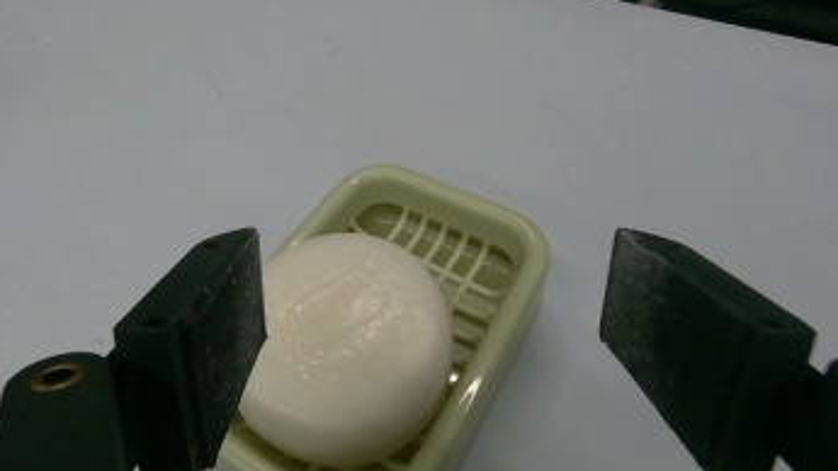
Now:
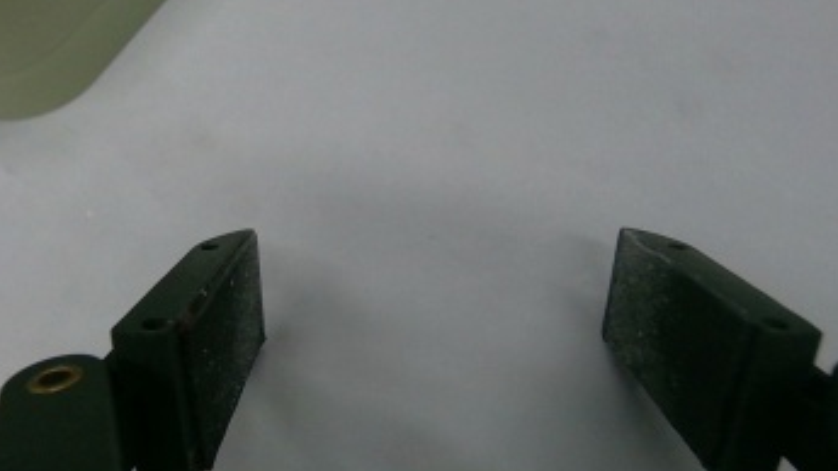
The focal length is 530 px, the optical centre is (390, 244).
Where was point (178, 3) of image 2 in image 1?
[491, 430]
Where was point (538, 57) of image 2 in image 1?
out of view
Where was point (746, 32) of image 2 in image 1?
out of view
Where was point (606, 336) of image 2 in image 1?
on the gripper
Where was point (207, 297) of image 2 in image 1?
on the gripper
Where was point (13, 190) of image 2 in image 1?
out of view
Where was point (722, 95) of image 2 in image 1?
out of view
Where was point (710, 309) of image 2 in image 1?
on the gripper
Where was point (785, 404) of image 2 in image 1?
on the gripper
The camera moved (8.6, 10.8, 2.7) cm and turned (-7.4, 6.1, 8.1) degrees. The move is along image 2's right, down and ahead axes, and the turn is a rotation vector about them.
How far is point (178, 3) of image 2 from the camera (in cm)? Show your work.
In image 1: (491, 430)
Lens distortion: small
With the camera's turn undone = (491, 430) rotated by (7.4, -6.1, -8.1) degrees = (450, 343)
Shift in y = 343 - 3 = 340 px
Pixels from centre = 343 - 244 = 99 px
Depth = (focal length * move down - pixels from centre * move ahead) / shift = (530 * 10.8 - 99 * 2.7) / 340 = (5724 - 267.3) / 340 = 5456.7 / 340 = 16.0 cm
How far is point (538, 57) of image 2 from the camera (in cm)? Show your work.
In image 1: out of view, so can't triangulate
Depth ≈ 14.3 cm
